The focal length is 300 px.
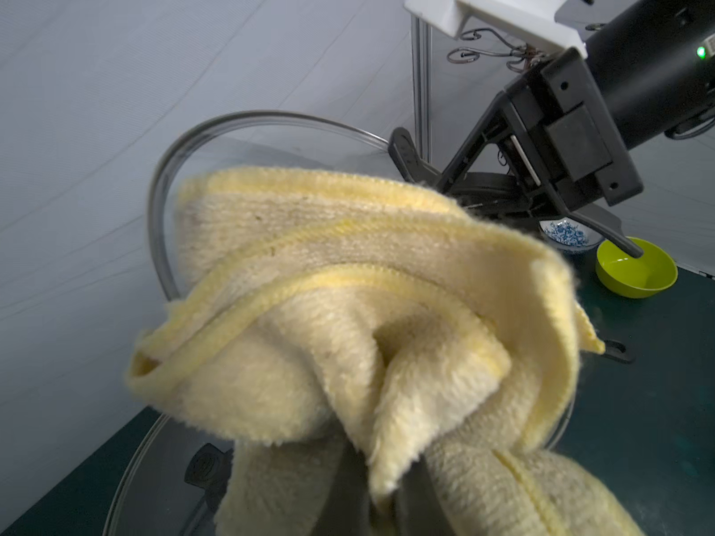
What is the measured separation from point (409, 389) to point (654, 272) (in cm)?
64.2

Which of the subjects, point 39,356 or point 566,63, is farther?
point 39,356

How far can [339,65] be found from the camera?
54.9 cm

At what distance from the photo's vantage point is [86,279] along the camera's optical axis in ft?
1.34

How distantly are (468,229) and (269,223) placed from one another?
4.6cm

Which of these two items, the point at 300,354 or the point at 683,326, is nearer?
the point at 300,354

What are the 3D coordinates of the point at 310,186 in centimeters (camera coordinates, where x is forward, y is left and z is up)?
(7.0, 1.0, 1.8)

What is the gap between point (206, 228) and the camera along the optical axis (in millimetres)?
73

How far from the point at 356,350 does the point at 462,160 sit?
0.12 meters

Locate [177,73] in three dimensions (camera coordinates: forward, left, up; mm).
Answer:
(390, 223, 229)

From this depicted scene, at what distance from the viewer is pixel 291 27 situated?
466mm

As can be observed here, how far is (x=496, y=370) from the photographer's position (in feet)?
0.22

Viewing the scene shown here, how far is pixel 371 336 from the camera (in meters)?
0.07

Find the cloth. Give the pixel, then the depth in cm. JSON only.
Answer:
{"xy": [374, 301], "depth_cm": 7.2}

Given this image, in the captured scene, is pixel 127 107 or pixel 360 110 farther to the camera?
pixel 360 110

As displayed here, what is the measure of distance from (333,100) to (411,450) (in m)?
0.61

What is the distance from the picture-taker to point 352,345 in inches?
2.83

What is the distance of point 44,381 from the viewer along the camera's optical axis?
41.4cm
